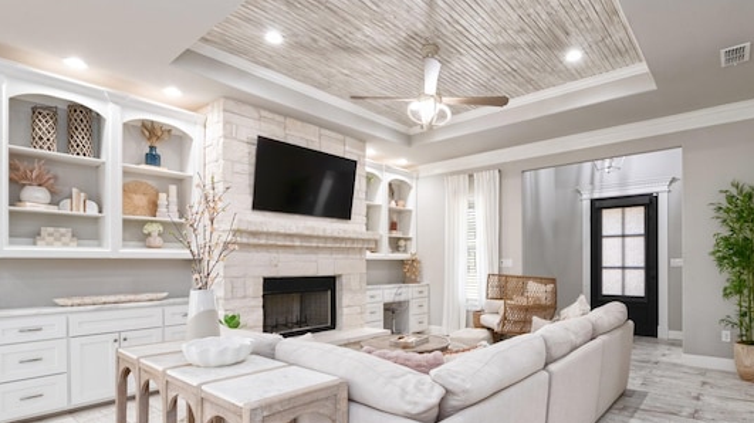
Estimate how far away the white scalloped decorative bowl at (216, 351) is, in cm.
168.8
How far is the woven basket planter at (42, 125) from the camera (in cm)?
336.1
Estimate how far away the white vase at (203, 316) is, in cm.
201.0
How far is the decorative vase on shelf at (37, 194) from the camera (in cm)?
328.5
